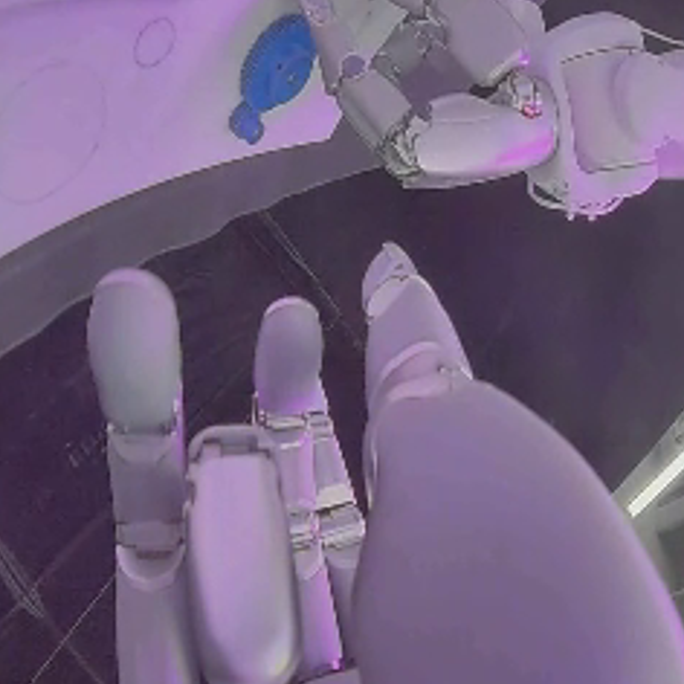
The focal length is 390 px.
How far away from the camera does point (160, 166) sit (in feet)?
0.830

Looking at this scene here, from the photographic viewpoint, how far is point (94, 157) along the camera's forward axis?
19.9cm

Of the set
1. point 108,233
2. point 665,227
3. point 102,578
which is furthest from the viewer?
point 665,227

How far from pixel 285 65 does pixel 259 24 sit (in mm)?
29

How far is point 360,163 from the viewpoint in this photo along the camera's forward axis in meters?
0.608

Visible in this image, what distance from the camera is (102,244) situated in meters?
0.263

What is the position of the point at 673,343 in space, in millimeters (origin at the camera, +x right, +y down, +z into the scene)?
(963, -39, 887)

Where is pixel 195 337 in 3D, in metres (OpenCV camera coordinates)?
(-0.321, -0.014, 0.845)

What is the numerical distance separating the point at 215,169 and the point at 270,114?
0.194ft

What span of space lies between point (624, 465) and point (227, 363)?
1.220m

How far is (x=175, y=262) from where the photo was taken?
2.831ft

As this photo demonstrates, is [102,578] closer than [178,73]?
No

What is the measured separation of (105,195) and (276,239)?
2.674 ft

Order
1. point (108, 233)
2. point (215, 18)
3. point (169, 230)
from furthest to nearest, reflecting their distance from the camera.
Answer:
point (169, 230) > point (108, 233) > point (215, 18)

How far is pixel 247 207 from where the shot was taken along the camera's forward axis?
415mm

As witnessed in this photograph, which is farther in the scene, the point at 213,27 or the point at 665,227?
the point at 665,227

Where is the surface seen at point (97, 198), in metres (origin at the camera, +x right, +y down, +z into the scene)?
(-0.153, -0.076, 0.222)

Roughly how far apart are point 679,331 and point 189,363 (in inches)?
51.41

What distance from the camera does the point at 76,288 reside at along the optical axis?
263 mm

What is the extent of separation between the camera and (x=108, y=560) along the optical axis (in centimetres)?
62.1

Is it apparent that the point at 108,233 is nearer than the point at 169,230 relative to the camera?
Yes

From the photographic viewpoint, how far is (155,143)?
9.19 inches
